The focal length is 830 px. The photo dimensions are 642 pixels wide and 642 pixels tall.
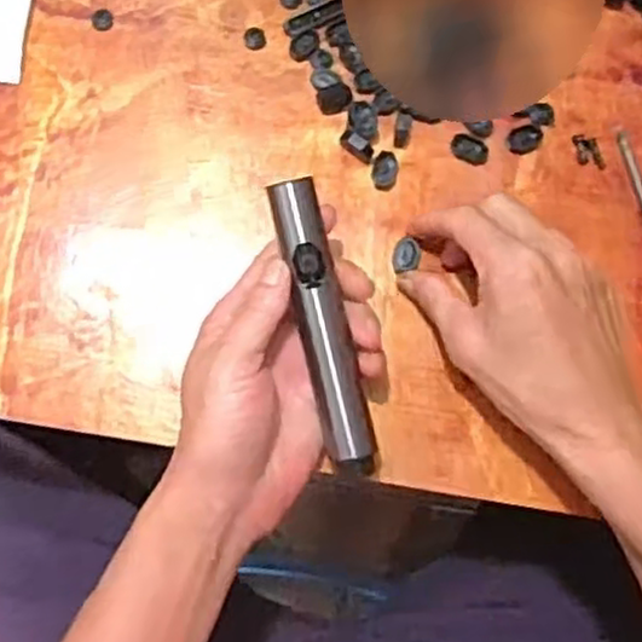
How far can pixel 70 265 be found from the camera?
475 millimetres

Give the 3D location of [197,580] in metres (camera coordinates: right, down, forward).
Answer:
(-0.061, 0.118, 0.422)

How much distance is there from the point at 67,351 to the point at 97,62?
182mm

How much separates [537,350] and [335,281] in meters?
0.100

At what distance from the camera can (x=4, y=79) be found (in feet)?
1.602

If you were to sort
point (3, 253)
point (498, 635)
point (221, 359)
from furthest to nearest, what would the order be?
point (498, 635)
point (3, 253)
point (221, 359)

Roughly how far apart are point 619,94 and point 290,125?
0.662ft

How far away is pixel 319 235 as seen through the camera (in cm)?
43.1

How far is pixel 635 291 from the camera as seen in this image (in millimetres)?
501

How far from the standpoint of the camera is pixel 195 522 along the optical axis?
41.7 centimetres

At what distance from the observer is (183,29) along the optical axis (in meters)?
0.504

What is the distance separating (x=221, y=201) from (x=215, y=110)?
0.191 ft

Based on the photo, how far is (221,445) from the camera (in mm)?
413

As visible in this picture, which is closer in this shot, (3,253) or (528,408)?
(528,408)

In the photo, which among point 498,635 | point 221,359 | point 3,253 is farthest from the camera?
point 498,635

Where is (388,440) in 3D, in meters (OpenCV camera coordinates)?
(0.033, 0.060, 0.480)

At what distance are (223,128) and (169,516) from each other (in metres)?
0.223

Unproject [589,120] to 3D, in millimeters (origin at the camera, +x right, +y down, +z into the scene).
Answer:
(161, -125, 516)

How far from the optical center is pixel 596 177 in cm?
50.8

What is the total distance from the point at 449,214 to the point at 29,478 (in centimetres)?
37.8

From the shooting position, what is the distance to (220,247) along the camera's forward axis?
0.488 metres

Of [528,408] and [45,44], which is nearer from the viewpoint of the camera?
[528,408]
